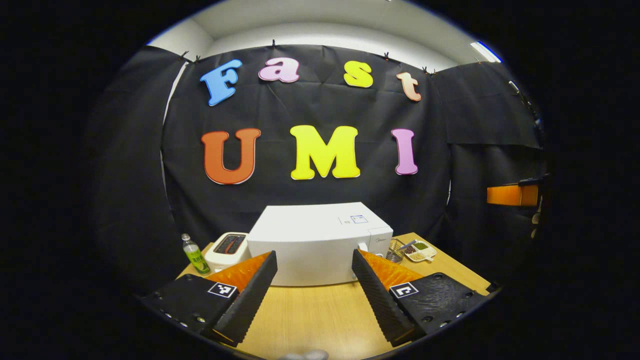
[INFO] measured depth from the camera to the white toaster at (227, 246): 16.5 in.
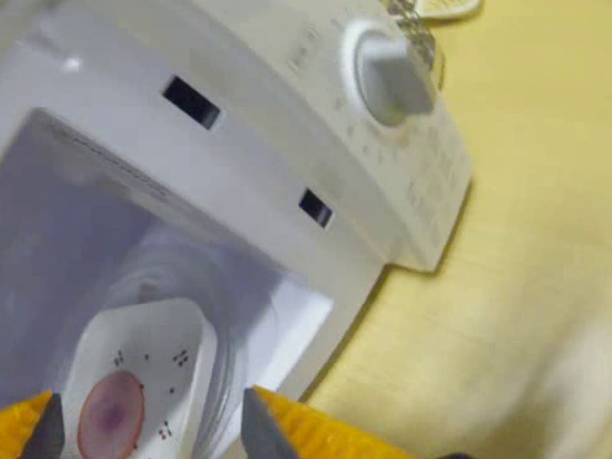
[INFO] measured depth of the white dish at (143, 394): 8.0 in.
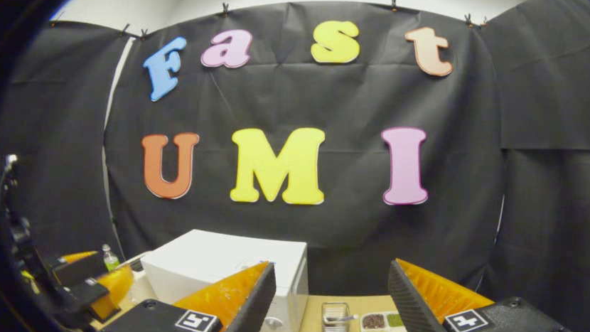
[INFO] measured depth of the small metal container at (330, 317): 20.3 in.
